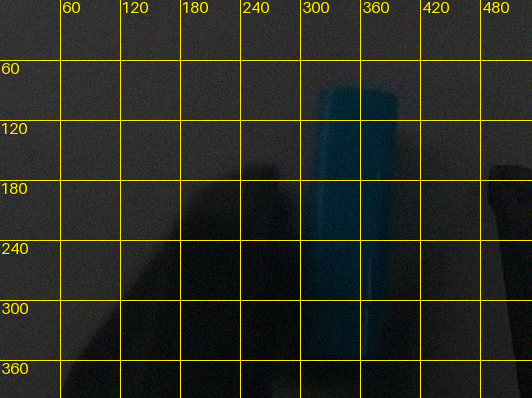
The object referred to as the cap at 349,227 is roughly 0.03 meters long.
